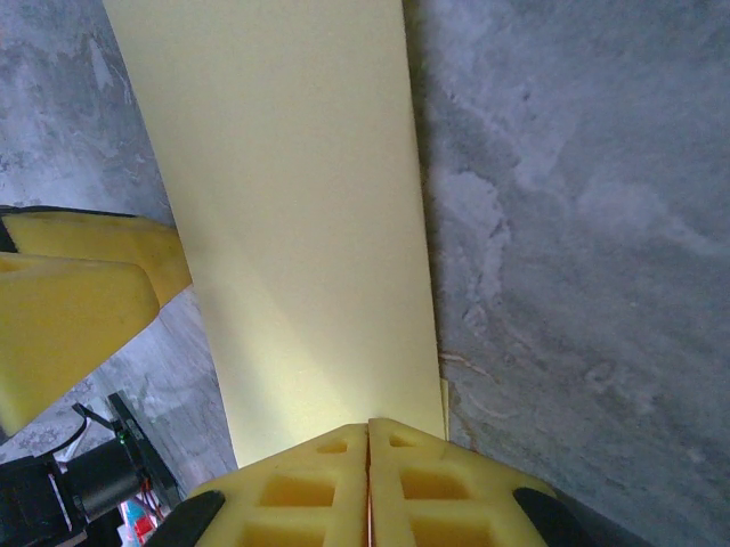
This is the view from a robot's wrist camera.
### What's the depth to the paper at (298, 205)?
8.7 cm

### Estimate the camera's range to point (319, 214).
8.3 cm

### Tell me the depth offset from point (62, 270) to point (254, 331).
2.4 cm

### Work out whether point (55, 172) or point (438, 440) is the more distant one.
Point (55, 172)

